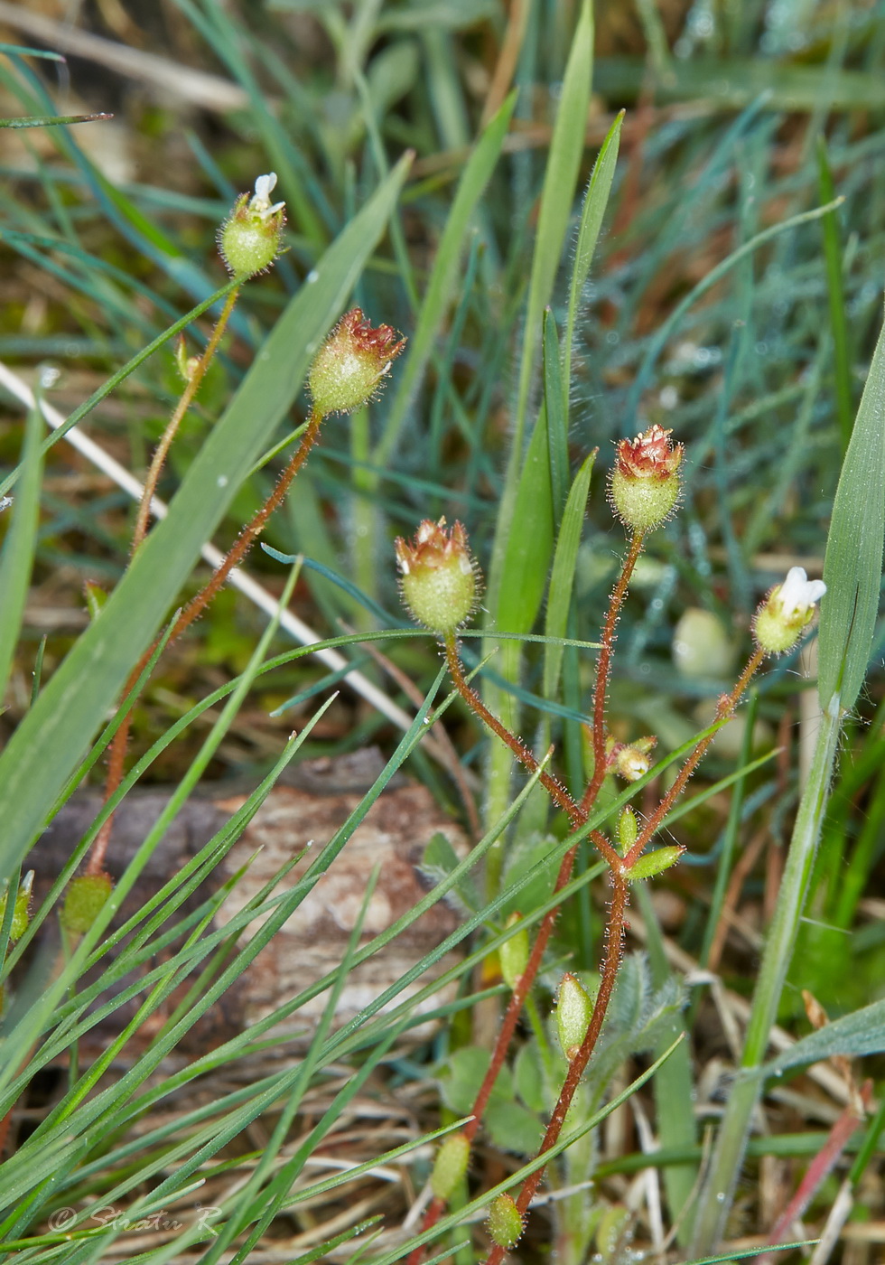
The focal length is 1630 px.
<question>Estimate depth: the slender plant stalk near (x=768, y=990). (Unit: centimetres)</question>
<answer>It's about 8.5 centimetres away.</answer>
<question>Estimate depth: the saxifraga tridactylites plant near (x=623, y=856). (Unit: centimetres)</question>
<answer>It's about 8.0 centimetres away.</answer>
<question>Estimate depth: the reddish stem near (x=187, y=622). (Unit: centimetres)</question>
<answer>It's about 8.5 centimetres away.</answer>
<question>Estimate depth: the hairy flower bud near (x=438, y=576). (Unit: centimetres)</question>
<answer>It's about 7.6 centimetres away.</answer>
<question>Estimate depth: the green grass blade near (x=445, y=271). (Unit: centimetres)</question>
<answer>It's about 10.1 centimetres away.</answer>
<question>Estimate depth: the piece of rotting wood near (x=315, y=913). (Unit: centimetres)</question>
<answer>It's about 9.5 centimetres away.</answer>
